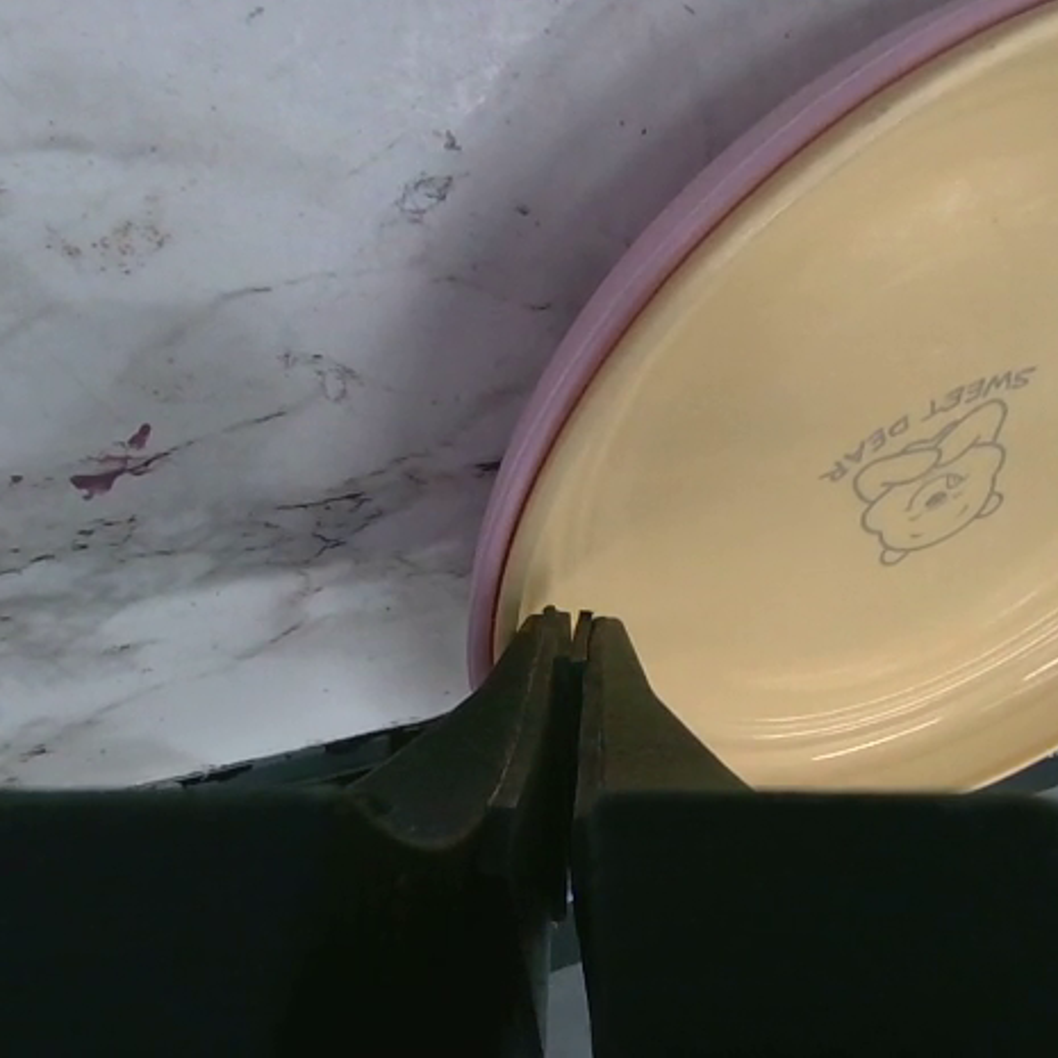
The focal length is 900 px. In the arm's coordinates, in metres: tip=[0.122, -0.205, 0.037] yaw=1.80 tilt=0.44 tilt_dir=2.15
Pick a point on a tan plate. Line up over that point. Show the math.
Tan plate: pixel (961, 442)
Where the gripper would land: (555, 595)
Gap right in the image ≈ 0.087 m
Gap up in the image ≈ 0.007 m
Image right, in the arm's axes = (cos(yaw), sin(yaw)) = (cos(1.80), sin(1.80)) = (-0.227, 0.974)
Image up, in the arm's axes = (-sin(yaw), cos(yaw)) = (-0.974, -0.227)
Move = gap right · image right + gap up · image up = 0.087 · (-0.227, 0.974) + 0.007 · (-0.974, -0.227) = (-0.027, 0.083) m
Target = tip + move = (0.122, -0.205) + (-0.027, 0.083) = (0.095, -0.122) m
Length of the move = √((-0.027)² + 0.083²) = 0.087 m
Lined up already (within 0.02 m)? 0.087 ≥ 0.02, so no
